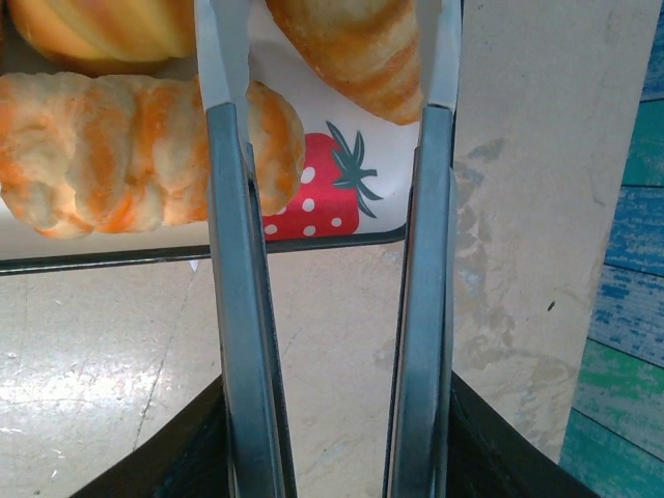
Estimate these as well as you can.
1. How far is the twisted roll at x=114, y=156 from pixel x=40, y=370, in cm? Roughly is fine. Reply in plain English.
The actual distance between the twisted roll at x=114, y=156 and pixel x=40, y=370 is close to 12 cm.
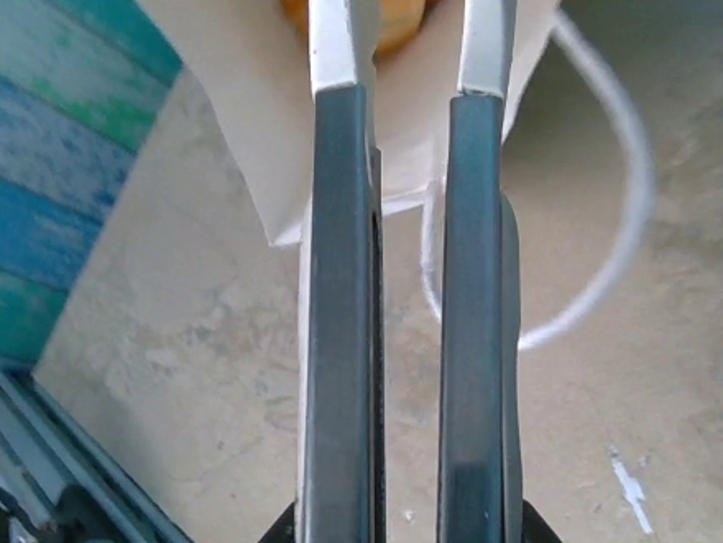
2. How far is pixel x=147, y=372 from the loose loop handle at x=636, y=203, in cm? Roughly is fine. Reply in plain English.
The actual distance between pixel x=147, y=372 and the loose loop handle at x=636, y=203 is close to 37 cm.
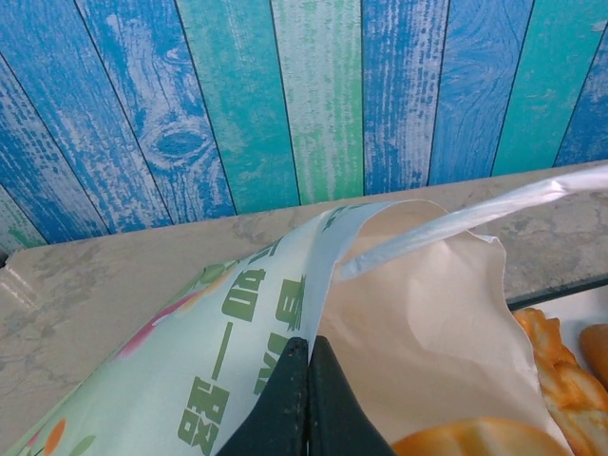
3. How far is the paper bag at x=418, y=314 from pixel x=506, y=169, in cm? Roughly is fine. Reply in plain English.
The actual distance between the paper bag at x=418, y=314 and pixel x=506, y=169 is close to 49 cm.
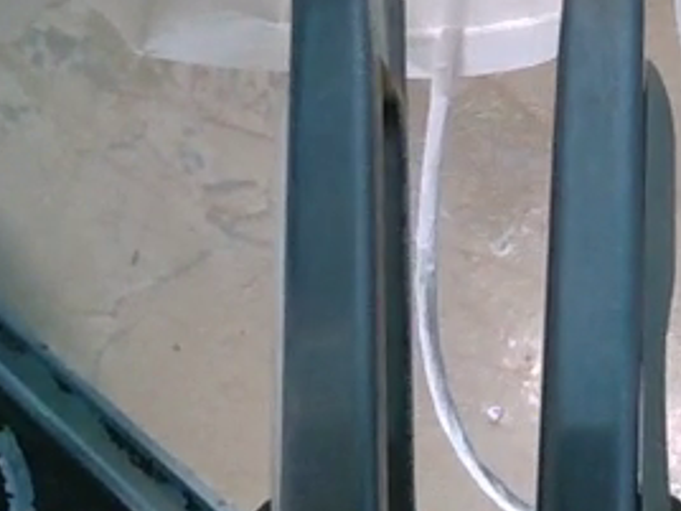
4. How far is pixel x=59, y=240 from pixel x=268, y=324, in cm? Roughly is fine. Reply in plain English.
The actual distance between pixel x=59, y=240 and pixel x=268, y=324 is close to 11 cm.
